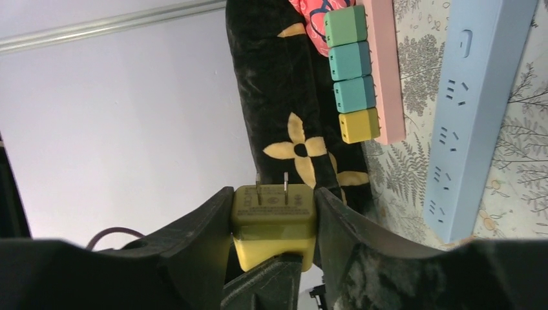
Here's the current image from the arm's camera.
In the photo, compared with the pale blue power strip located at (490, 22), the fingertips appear lower.
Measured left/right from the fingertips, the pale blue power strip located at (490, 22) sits 0.135 m to the right.
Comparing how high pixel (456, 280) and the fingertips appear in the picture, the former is lower.
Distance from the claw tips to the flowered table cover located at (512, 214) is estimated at 0.207 m.
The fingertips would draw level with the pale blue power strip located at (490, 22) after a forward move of 0.096 m.
